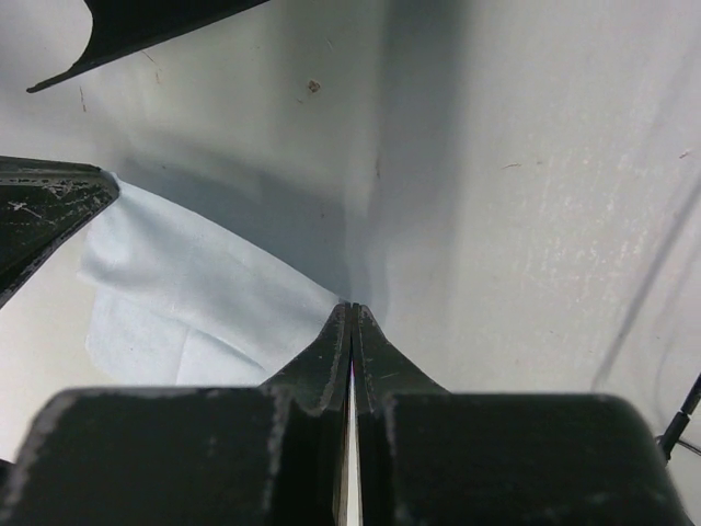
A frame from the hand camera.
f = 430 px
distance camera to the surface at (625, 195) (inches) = 5.4
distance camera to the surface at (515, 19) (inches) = 5.2
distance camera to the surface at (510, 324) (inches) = 6.4
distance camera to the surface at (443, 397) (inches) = 1.3
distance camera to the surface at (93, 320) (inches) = 8.8
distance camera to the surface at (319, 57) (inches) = 6.0
